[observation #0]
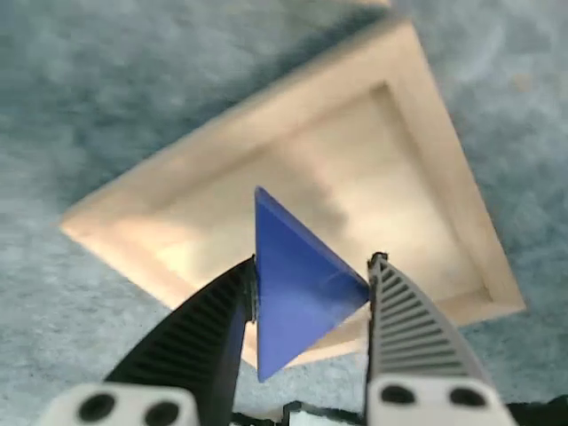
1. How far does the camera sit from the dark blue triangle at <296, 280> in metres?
0.122 m
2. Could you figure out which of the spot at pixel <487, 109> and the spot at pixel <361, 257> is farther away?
the spot at pixel <361, 257>
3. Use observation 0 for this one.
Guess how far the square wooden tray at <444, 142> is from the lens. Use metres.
0.107 m
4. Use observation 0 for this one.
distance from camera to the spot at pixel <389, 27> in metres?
0.091 m
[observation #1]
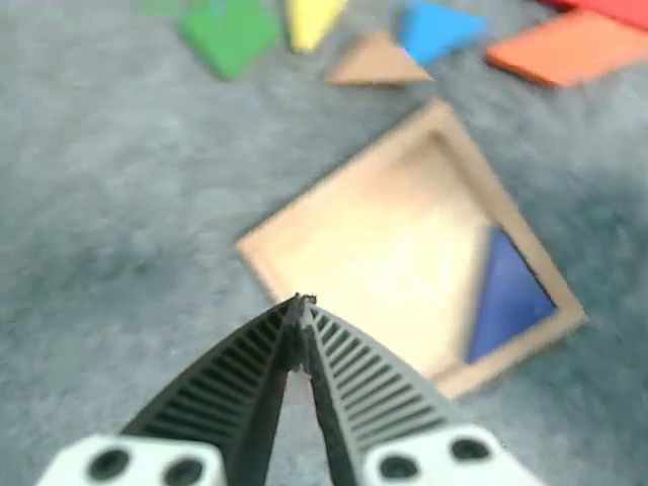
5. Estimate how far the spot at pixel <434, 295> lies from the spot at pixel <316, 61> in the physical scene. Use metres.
0.130 m
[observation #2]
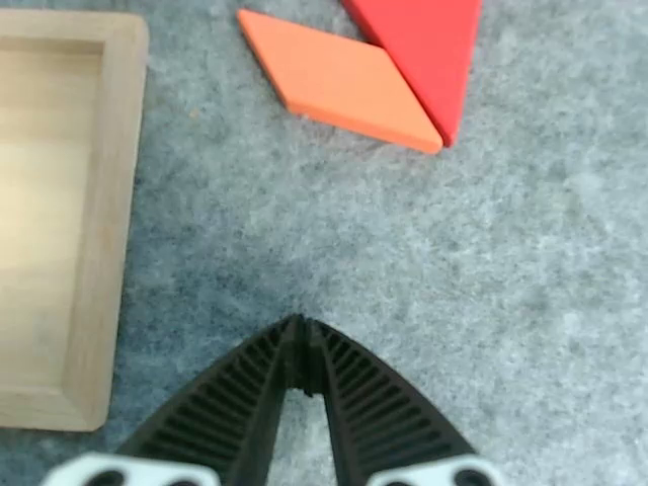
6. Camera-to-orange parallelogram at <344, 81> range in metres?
0.137 m
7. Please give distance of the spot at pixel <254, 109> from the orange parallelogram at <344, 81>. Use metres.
0.030 m
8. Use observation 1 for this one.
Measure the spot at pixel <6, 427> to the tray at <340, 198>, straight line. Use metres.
0.229 m
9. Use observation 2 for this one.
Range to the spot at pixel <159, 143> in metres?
0.143 m
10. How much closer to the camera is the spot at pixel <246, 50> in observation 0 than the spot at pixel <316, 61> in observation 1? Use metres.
0.122 m
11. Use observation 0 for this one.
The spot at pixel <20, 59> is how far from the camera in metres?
0.109 m
